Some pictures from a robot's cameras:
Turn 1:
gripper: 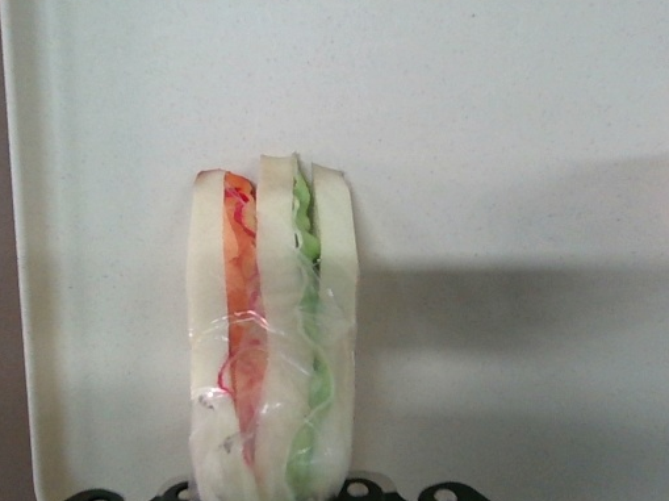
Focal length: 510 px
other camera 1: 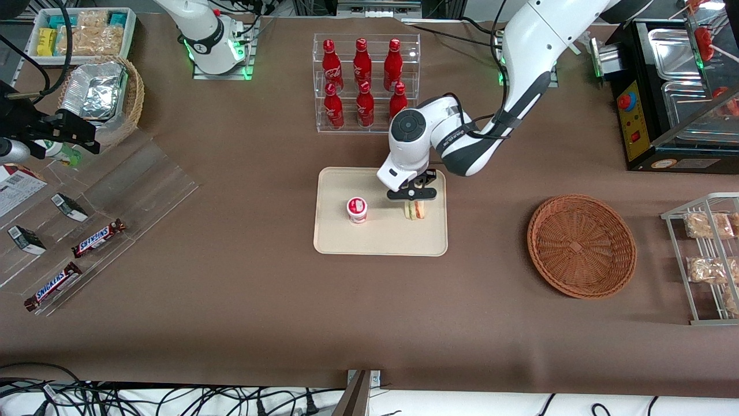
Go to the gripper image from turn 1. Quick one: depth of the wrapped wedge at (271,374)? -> About 4.6 inches from the camera.
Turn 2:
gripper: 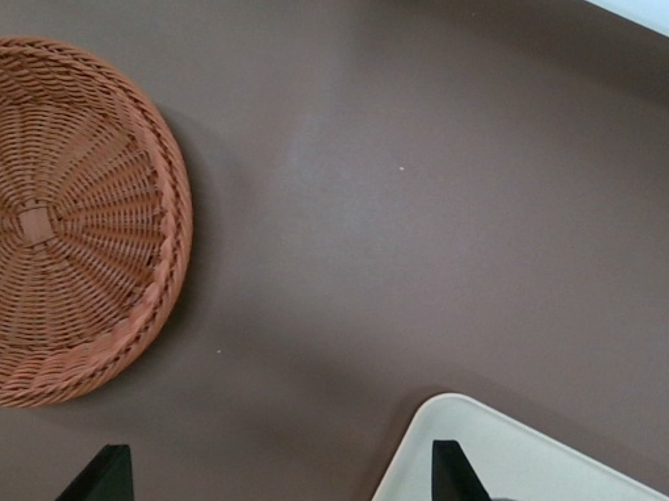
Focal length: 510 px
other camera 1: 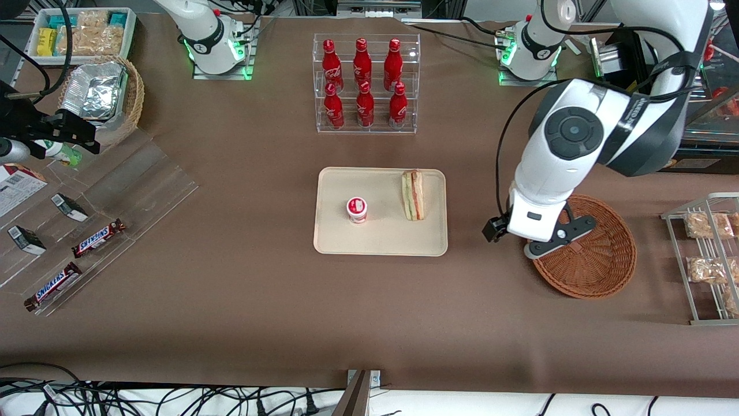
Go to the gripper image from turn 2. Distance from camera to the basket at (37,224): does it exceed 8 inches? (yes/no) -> Yes
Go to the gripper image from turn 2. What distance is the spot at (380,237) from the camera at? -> Roughly 17.3 inches from the viewpoint.
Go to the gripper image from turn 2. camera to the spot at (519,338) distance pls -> That's 17.0 inches.
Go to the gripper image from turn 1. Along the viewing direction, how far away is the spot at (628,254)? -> About 6.7 inches from the camera.
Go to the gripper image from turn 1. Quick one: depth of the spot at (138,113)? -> Approximately 7.0 inches.
